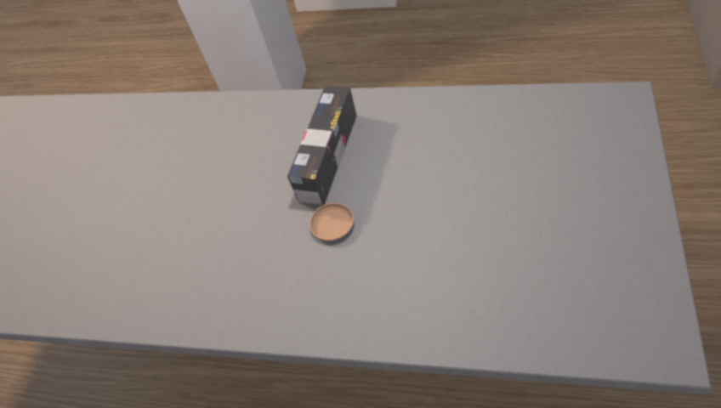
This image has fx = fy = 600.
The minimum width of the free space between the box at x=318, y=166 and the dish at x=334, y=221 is 9 mm.
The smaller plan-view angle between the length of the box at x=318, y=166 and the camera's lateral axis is 75 deg.
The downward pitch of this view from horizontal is 53 deg.
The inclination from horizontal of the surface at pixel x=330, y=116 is 0 deg.
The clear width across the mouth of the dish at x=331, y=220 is 80 mm.
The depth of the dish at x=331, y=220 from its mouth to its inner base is 11 mm.
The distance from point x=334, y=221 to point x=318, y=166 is 109 mm.
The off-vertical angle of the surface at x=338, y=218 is 90 deg.
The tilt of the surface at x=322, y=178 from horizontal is 90 deg.
